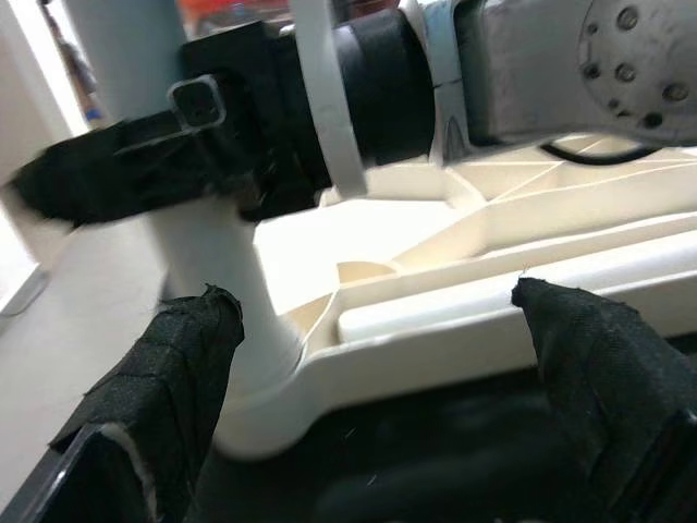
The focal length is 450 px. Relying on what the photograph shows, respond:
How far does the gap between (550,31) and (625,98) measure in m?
0.025

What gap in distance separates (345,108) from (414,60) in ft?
0.076

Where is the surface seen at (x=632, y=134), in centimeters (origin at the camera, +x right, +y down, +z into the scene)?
(7.5, -3.4, 11.4)

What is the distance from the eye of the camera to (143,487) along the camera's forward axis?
0.207 feet

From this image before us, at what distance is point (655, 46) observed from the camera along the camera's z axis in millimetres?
102

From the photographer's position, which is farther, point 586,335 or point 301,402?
point 301,402

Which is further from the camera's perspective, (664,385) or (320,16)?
(320,16)

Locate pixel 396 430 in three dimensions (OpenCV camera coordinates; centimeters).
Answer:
(2.3, 7.5, 20.1)

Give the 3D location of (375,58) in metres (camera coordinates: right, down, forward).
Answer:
(0.008, -0.056, 0.119)

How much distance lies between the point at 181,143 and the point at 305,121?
3.3 centimetres

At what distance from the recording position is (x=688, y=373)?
0.062 m

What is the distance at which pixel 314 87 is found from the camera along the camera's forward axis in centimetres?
11.6

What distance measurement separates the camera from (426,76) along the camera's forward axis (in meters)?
0.121

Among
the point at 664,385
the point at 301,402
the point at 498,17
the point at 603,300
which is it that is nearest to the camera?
the point at 664,385

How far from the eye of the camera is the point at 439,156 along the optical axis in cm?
13.6

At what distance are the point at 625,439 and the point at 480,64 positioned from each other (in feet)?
0.312

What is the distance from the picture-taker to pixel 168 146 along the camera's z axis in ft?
0.373

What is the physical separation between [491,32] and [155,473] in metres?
0.121

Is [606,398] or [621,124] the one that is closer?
[606,398]

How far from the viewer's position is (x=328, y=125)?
12.0cm

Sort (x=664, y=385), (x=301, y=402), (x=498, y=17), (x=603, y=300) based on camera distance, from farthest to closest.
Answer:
1. (x=301, y=402)
2. (x=498, y=17)
3. (x=603, y=300)
4. (x=664, y=385)

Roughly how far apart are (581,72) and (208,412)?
11.8 centimetres

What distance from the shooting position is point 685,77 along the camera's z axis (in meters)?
0.102
